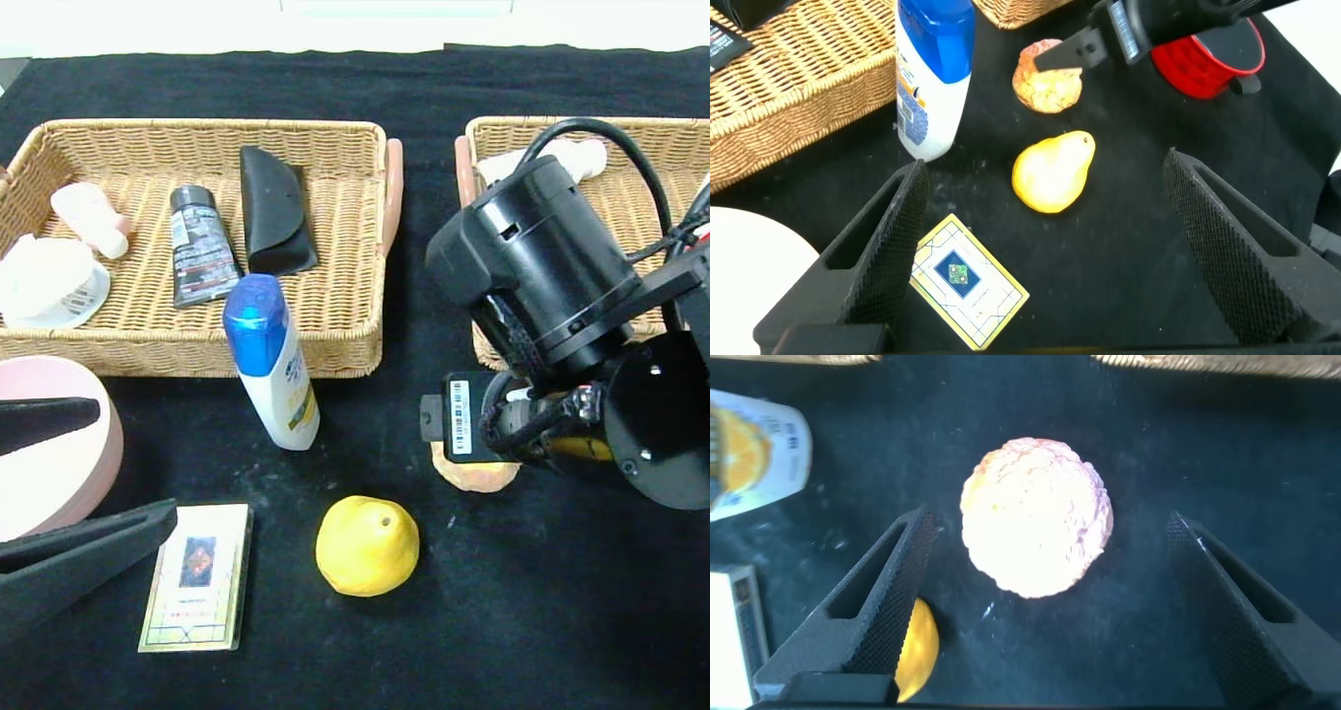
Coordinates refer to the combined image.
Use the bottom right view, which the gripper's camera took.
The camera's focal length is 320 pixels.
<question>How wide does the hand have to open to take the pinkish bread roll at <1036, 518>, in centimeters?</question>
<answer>Approximately 6.7 cm.</answer>
